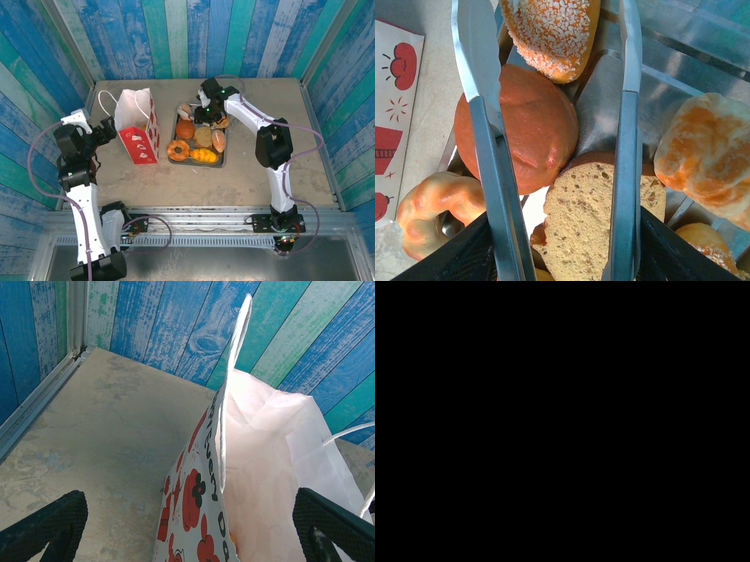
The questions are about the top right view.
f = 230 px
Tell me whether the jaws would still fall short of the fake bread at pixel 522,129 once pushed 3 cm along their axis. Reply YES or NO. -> YES
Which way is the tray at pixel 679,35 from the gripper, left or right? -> Should be right.
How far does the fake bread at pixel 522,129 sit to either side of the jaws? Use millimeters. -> Approximately 28 mm left.
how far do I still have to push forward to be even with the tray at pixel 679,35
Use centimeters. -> 9.5 cm or so.
